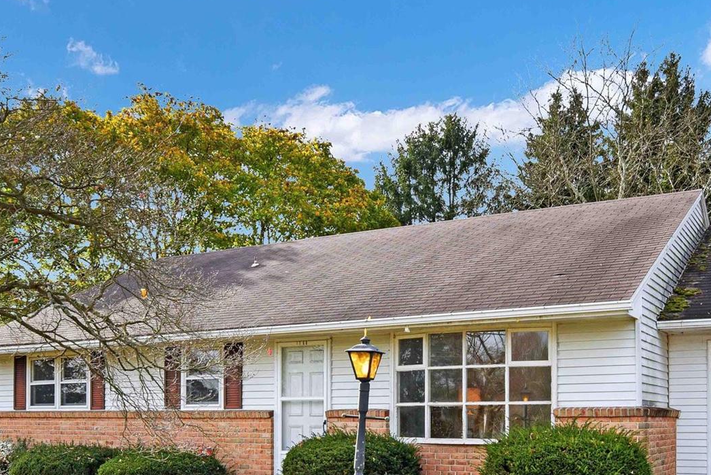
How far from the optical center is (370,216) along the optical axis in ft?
97.6

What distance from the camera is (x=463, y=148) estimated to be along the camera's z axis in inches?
1442

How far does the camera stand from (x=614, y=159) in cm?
2516

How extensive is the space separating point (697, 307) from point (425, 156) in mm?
26102

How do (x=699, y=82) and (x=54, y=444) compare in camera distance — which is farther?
(x=699, y=82)

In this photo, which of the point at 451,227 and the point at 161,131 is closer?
the point at 451,227

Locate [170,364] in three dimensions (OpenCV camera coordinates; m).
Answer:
(-3.03, 2.13, 13.57)

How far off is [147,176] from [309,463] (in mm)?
4407

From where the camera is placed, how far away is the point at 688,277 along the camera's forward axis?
12164 millimetres

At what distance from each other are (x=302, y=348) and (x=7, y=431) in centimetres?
711

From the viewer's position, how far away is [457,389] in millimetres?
11202

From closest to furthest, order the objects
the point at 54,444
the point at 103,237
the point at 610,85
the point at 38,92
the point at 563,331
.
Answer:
the point at 103,237 < the point at 38,92 < the point at 563,331 < the point at 54,444 < the point at 610,85

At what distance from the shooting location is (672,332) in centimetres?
1088

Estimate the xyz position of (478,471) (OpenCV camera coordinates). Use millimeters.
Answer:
(1594, 3053, 10036)

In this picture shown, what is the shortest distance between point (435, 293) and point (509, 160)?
17064 mm

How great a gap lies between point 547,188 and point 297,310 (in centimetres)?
1479

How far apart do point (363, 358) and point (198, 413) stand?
23.7 feet

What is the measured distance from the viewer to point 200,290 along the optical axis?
9107 millimetres

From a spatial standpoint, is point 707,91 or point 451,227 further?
point 707,91

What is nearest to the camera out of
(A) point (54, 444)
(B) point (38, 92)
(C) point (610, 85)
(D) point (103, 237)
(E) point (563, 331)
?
(D) point (103, 237)

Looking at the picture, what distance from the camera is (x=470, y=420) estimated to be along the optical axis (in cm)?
1101

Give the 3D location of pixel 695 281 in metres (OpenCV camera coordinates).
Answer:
(5.33, 0.67, 11.97)

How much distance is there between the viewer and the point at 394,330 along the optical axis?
1177cm
